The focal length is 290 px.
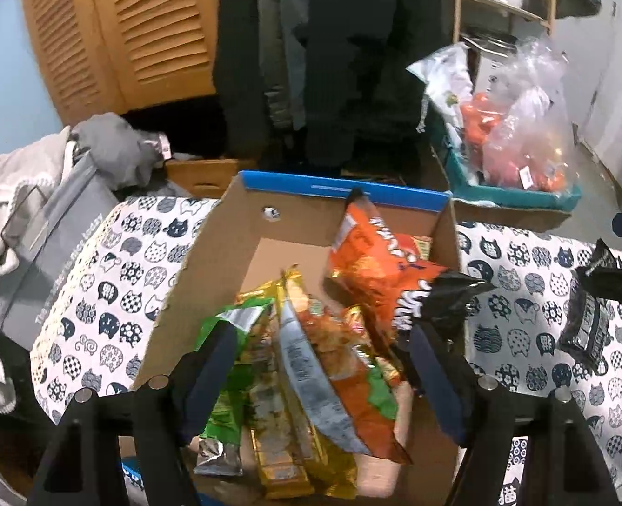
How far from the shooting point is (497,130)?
1.199ft

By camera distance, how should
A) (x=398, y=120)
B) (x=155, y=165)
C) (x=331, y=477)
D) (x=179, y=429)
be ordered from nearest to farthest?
(x=179, y=429)
(x=331, y=477)
(x=398, y=120)
(x=155, y=165)

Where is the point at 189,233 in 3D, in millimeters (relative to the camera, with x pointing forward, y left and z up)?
(398, 181, 28)

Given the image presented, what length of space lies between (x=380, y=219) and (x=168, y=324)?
0.196 meters

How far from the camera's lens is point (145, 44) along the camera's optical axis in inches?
18.50

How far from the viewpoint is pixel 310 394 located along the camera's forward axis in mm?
182

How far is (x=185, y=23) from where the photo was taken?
0.432m

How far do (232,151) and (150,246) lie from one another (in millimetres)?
304

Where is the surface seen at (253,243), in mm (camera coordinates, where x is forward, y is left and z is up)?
(360, 73, 12)

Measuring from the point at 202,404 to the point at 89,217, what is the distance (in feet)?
1.606

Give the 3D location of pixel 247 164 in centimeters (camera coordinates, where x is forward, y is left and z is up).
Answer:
(74.8, 17.6, 24.3)

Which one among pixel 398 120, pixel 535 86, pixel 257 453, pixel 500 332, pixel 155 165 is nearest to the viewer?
pixel 257 453

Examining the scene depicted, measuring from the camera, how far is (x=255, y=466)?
213mm

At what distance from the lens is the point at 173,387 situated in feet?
0.230

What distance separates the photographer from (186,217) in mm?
413

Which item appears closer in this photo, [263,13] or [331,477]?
[331,477]

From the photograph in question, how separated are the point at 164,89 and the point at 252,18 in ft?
1.098

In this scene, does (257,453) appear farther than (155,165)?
No

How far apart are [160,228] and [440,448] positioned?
1.508 feet

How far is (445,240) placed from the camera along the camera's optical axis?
0.251 meters

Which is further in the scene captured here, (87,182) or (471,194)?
(471,194)

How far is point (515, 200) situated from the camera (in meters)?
0.448

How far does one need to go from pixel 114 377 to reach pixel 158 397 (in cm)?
32.5
